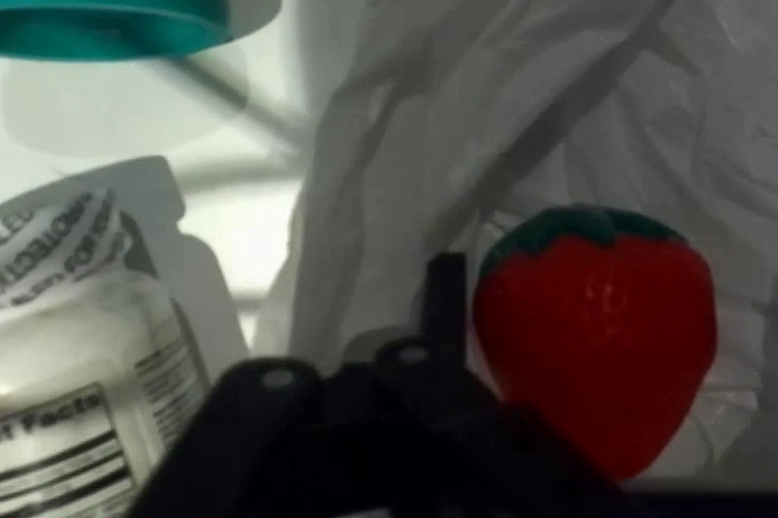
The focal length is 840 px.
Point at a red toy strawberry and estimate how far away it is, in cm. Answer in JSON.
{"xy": [596, 338], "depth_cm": 14.1}
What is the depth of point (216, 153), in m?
0.176
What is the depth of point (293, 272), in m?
0.179
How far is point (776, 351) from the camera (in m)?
0.178
